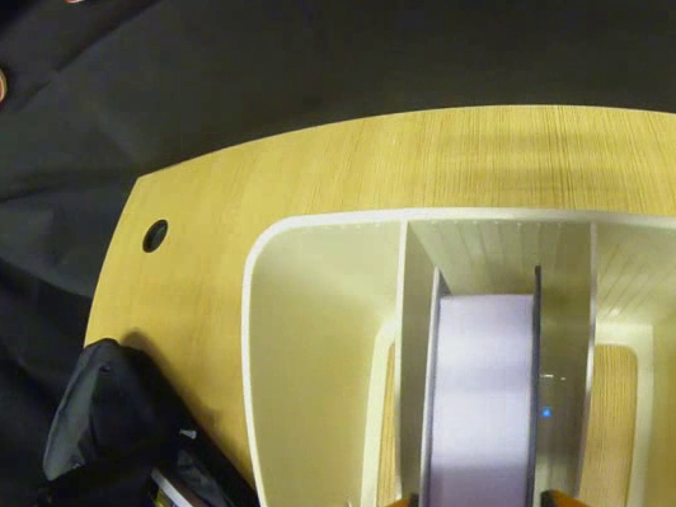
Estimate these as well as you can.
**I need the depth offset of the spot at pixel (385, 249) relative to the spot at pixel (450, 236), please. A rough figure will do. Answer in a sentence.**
In this image, the spot at pixel (385, 249) is behind the spot at pixel (450, 236) by roughly 0.03m.

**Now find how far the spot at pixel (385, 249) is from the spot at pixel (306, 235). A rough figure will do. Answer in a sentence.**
Going straight from the spot at pixel (306, 235) to the spot at pixel (385, 249) covers 0.04m.

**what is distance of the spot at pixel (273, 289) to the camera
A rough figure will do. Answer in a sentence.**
The spot at pixel (273, 289) sits 0.23m from the camera.

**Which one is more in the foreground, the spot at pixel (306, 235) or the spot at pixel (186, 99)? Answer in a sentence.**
In the comparison between the spot at pixel (306, 235) and the spot at pixel (186, 99), the closer to the camera is the spot at pixel (306, 235).

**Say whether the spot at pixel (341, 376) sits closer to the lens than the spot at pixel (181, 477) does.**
Yes

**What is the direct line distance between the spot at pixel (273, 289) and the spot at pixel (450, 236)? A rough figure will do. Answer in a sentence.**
The spot at pixel (273, 289) and the spot at pixel (450, 236) sit about 0.10m from each other.

